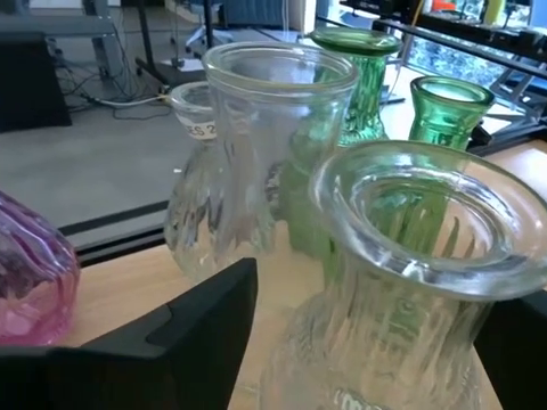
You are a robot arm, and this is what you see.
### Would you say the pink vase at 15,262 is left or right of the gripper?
That's left.

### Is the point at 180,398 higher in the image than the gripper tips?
No.

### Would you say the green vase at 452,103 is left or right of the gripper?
That's right.

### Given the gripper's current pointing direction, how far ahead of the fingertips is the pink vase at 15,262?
3.6 cm or so.

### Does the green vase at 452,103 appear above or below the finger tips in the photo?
In the photo, the green vase at 452,103 is above the finger tips.

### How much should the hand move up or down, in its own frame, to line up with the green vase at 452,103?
Shift 4.5 cm up.

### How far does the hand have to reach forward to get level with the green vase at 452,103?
Close to 5.8 cm.

